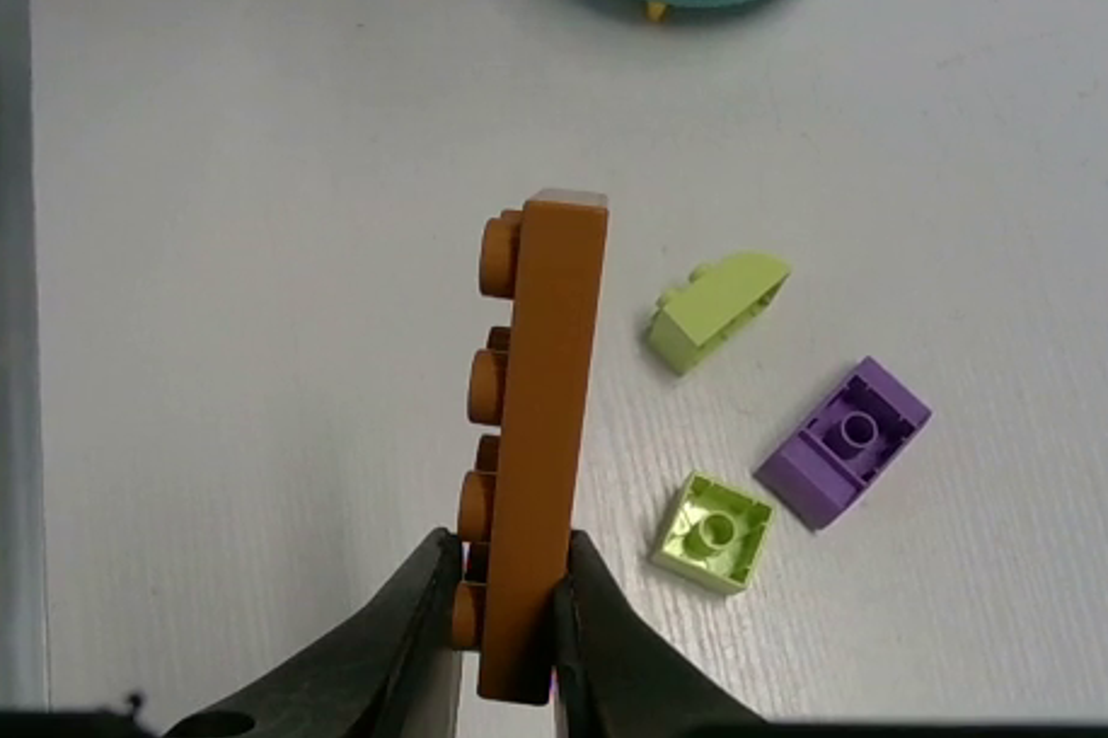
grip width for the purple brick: 1.3 inches
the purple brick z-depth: 13.2 inches
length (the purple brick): 2.3 inches
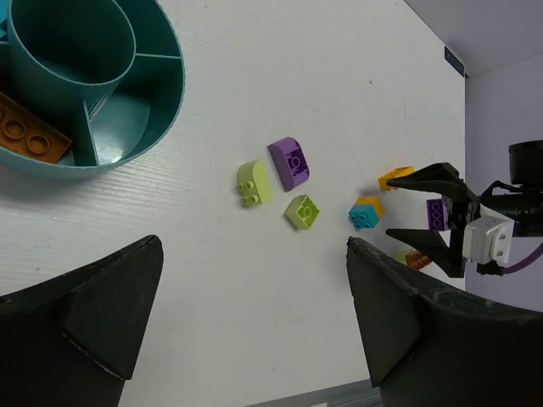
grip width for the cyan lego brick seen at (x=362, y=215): 1.6 inches
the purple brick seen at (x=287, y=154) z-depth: 16.0 inches
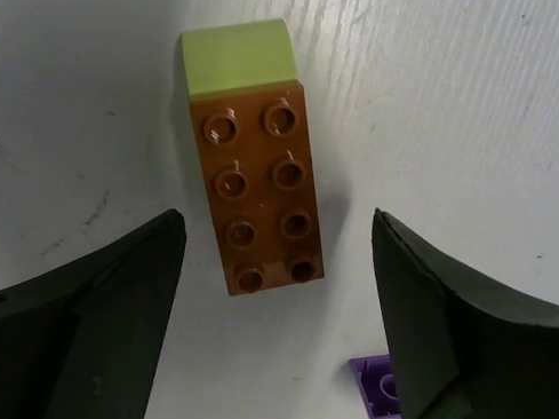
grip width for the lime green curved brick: 1.2 inches
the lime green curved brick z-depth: 5.1 inches
